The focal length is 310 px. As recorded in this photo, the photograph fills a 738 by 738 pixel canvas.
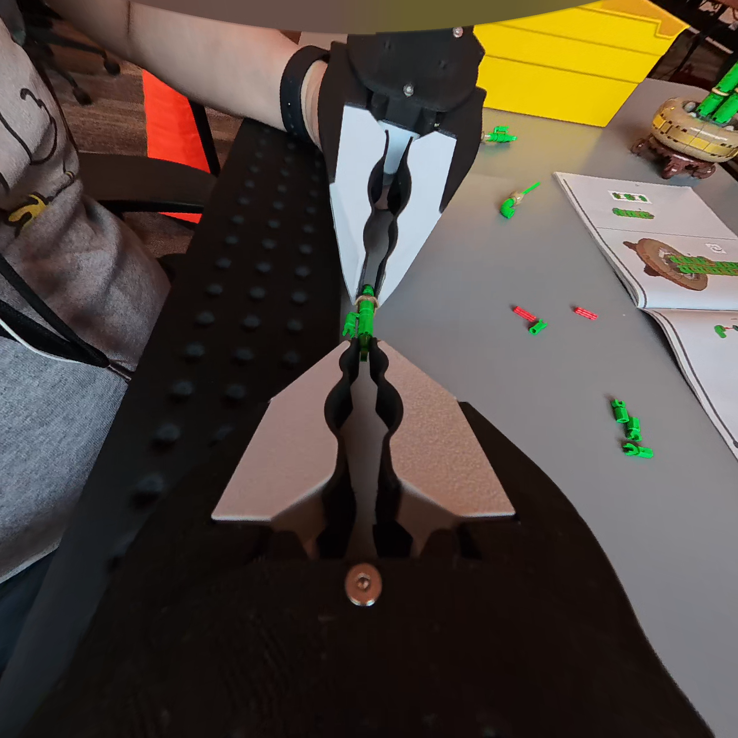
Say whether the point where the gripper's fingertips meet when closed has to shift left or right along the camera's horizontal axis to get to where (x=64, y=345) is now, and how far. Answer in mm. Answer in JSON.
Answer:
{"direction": "left", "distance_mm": 160}

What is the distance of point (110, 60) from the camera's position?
1710 mm

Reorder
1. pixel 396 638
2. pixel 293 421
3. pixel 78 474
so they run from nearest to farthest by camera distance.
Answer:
pixel 396 638 < pixel 293 421 < pixel 78 474

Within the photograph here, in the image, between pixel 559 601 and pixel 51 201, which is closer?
pixel 559 601

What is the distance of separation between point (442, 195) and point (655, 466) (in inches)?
7.81

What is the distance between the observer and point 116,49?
0.931 feet

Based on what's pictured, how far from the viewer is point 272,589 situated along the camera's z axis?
50 millimetres

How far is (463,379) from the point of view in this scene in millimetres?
194

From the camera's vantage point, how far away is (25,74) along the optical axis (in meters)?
0.18

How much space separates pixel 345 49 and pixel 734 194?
50.8cm

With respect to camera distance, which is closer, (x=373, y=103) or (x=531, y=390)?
(x=373, y=103)

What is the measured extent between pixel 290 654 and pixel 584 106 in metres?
0.61

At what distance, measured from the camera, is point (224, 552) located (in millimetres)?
58

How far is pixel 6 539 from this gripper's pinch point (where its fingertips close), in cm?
21.8

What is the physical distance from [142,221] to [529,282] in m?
1.48

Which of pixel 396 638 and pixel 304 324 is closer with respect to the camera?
pixel 396 638

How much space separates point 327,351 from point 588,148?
0.46 metres

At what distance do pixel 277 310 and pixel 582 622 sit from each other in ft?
0.56

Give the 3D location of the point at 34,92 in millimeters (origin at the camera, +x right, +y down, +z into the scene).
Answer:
(-198, -164, 183)

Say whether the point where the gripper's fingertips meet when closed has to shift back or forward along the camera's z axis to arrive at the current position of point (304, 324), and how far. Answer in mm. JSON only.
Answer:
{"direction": "forward", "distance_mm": 21}

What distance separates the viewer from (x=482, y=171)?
331mm

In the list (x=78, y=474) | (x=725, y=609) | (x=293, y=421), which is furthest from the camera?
(x=78, y=474)

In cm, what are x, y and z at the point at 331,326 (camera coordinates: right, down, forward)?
(-2.1, -2.4, 17.6)

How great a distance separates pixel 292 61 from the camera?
236 millimetres

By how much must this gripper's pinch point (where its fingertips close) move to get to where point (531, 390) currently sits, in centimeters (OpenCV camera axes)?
(10.4, 2.7, 4.3)

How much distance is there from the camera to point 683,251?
11.63 inches

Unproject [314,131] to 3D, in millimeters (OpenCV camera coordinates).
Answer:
(-42, -185, 241)
